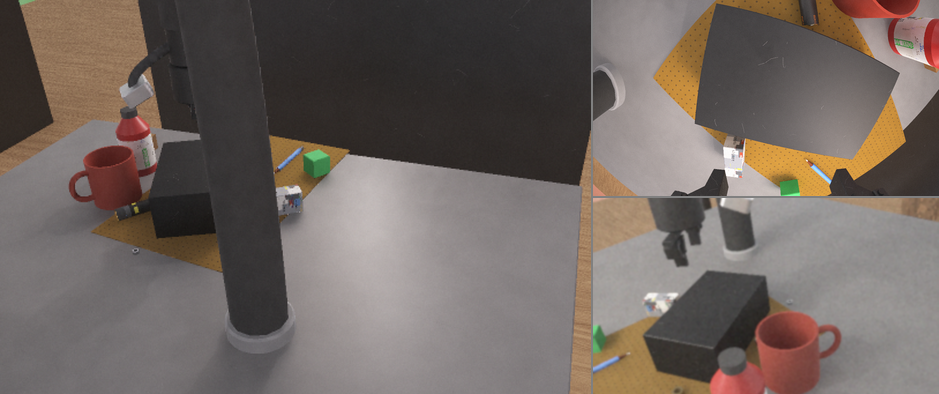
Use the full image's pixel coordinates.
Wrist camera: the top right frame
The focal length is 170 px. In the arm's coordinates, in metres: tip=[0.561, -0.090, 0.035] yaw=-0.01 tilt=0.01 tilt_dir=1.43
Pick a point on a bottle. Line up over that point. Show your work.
Bottle: at (915, 38)
Going straight down, the gripper lands at: (776, 119)
Gap right in the picture ≈ 0.171 m
Gap up in the picture ≈ 0.097 m
Picture right, in the arm's axes = (cos(yaw), sin(yaw)) = (cos(-0.01), sin(-0.01)) = (1.000, -0.010)
Picture up, in the arm's axes = (-sin(yaw), cos(yaw)) = (0.010, 1.000)
Move = gap right × picture right + gap up × picture up = 0.171 × (1.000, -0.010) + 0.097 × (0.010, 1.000) = (0.172, 0.095) m
Goal = tip + move = (0.561, -0.090) + (0.172, 0.095) = (0.733, 0.005) m
Length of the move = √(0.172² + 0.095²) = 0.196 m
Already lined up (within 0.02 m)? 0.196 ≥ 0.02, so no
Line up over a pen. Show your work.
Pen: at (819, 172)
Going straight down, the gripper lands at: (776, 119)
Gap right in the picture ≈ 0.093 m
Gap up in the picture ≈ -0.156 m
Picture right, in the arm's axes = (cos(yaw), sin(yaw)) = (cos(-0.01), sin(-0.01)) = (1.000, -0.010)
Picture up, in the arm's axes = (-sin(yaw), cos(yaw)) = (0.010, 1.000)
Move = gap right × picture right + gap up × picture up = 0.093 × (1.000, -0.010) + (-0.156) × (0.010, 1.000) = (0.091, -0.157) m
Goal = tip + move = (0.561, -0.090) + (0.091, -0.157) = (0.652, -0.247) m
Length of the move = √(0.091² + (-0.157)²) = 0.181 m
Already lined up (within 0.02 m)? 0.181 ≥ 0.02, so no
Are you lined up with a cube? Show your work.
Cube: at (789, 188)
Going straight down, the gripper lands at: (776, 119)
Gap right in the picture ≈ 0.039 m
Gap up in the picture ≈ -0.186 m
Picture right, in the arm's axes = (cos(yaw), sin(yaw)) = (cos(-0.01), sin(-0.01)) = (1.000, -0.010)
Picture up, in the arm's axes = (-sin(yaw), cos(yaw)) = (0.010, 1.000)
Move = gap right × picture right + gap up × picture up = 0.039 × (1.000, -0.010) + (-0.186) × (0.010, 1.000) = (0.037, -0.186) m
Goal = tip + move = (0.561, -0.090) + (0.037, -0.186) = (0.598, -0.276) m
Length of the move = √(0.037² + (-0.186)²) = 0.190 m
Lined up (within 0.02 m)? 0.190 ≥ 0.02, so no
